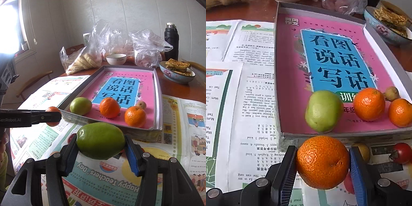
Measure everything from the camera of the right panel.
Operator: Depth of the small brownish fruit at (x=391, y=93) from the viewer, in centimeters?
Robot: 24.7 cm
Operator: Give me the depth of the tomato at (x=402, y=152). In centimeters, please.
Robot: 19.2 cm
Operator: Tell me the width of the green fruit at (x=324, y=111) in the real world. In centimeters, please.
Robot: 3.4 cm
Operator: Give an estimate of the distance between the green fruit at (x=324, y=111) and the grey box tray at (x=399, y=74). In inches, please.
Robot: 8.1 in
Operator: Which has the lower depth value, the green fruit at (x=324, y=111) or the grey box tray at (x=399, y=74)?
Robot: The green fruit
